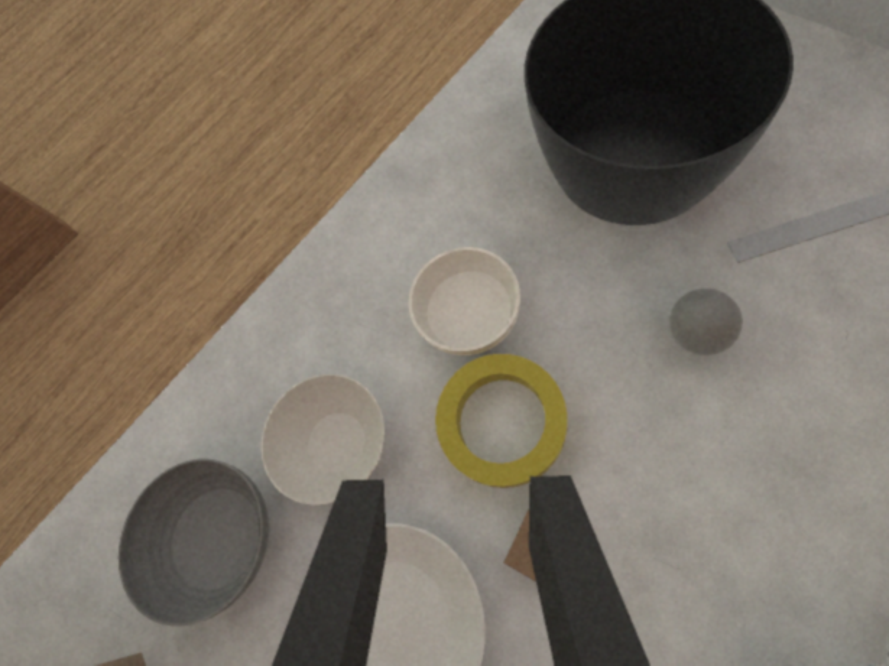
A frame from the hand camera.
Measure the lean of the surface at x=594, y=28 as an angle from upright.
8°
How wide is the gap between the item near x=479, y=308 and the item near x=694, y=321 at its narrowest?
12.8 cm
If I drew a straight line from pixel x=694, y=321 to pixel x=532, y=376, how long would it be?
13.8 cm
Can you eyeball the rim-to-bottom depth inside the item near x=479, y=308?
3.0 cm
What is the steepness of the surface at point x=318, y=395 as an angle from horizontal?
48°
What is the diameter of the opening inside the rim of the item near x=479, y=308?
9.7 cm
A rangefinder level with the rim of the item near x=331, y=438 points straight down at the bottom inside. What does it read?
3.4 cm
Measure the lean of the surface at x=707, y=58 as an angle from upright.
12°
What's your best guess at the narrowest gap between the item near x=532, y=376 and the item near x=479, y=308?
0.5 cm
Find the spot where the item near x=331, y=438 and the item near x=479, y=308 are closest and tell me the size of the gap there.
6.7 cm
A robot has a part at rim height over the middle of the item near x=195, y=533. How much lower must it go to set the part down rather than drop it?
3.7 cm
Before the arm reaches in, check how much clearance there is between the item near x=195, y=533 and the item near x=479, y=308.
19.1 cm
